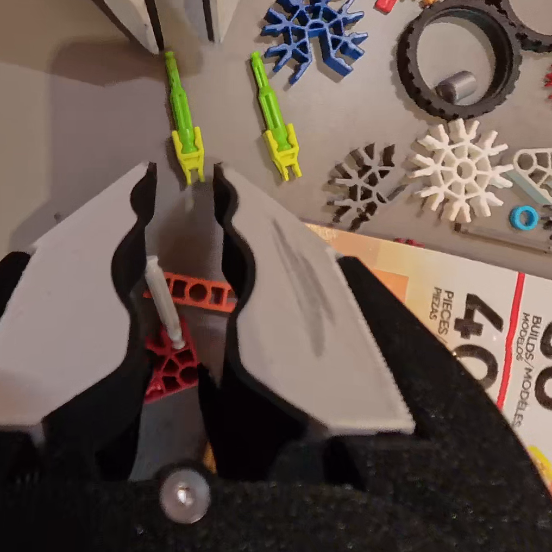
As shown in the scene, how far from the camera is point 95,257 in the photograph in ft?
0.29

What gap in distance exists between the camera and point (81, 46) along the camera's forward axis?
5.35 inches

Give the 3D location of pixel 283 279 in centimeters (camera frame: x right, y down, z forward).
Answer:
(0.0, 0.0, 9.2)

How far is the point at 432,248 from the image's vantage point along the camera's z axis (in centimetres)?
18.1

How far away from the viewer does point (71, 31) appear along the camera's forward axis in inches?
5.28

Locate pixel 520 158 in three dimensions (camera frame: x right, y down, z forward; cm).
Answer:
(9.0, -4.7, 18.4)

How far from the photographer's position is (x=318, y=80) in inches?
6.35

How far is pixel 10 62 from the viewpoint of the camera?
13.0cm

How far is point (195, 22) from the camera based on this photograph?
0.15m

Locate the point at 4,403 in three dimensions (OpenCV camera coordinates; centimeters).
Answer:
(-4.1, 1.9, 6.2)

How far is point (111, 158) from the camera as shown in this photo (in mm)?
144

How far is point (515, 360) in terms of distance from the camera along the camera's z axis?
7.08 inches
